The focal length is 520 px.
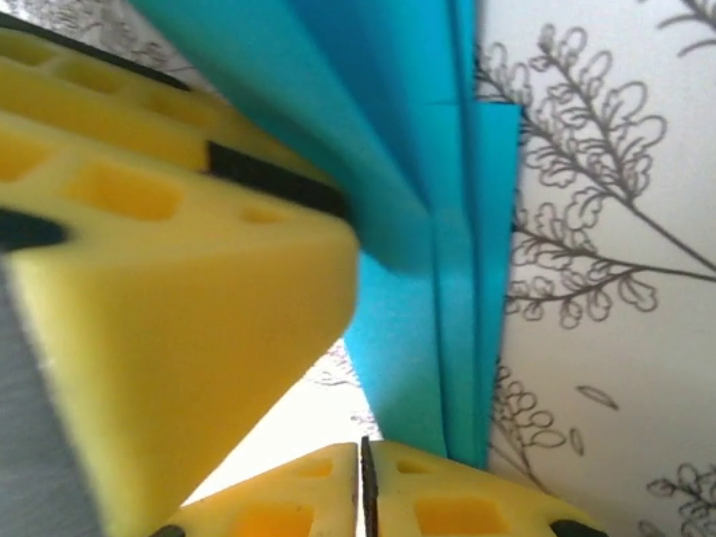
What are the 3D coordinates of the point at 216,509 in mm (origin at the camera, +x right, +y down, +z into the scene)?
(-18, 31, 67)

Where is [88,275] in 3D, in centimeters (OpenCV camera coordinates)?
(-2.0, 0.0, 3.9)

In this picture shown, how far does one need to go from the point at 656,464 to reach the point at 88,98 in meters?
0.086

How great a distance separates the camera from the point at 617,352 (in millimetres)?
61

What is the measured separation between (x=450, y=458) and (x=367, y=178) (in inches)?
1.80

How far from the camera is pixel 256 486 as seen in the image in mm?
73

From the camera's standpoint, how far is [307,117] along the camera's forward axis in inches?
2.88

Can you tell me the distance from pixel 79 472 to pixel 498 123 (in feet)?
0.184

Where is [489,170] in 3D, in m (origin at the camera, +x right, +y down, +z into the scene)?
(0.016, -0.012, 0.063)

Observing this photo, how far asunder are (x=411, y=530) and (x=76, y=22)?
0.418ft

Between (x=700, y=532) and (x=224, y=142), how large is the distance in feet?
0.259

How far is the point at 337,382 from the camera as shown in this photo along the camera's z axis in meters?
0.099

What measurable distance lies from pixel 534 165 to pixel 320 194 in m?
0.031

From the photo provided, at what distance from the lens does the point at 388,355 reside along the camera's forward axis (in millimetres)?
82

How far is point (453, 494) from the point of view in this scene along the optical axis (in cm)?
7.1

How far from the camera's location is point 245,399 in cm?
5.9

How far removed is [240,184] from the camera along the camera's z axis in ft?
0.249

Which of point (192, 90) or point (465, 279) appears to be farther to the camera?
point (192, 90)

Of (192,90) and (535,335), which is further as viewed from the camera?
(192,90)

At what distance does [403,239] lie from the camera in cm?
7.3

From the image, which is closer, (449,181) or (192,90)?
(449,181)
